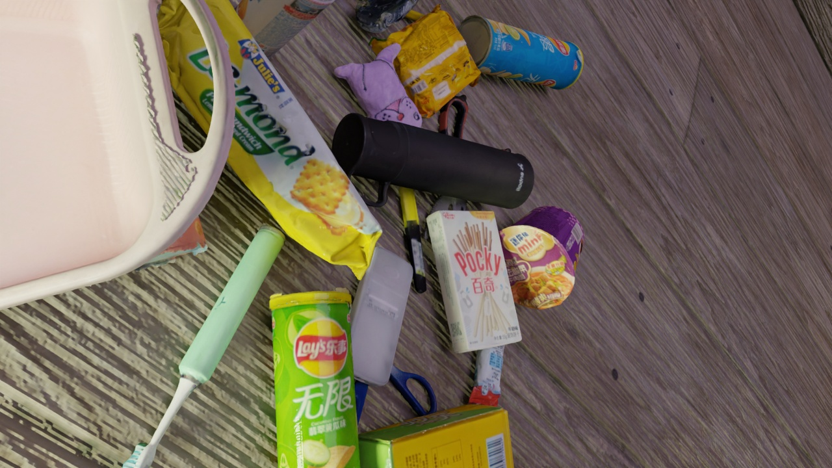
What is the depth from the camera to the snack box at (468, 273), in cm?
67.3
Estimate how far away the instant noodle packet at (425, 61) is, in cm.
71.5
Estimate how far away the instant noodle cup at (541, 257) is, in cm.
74.0
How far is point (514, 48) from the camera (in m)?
0.795
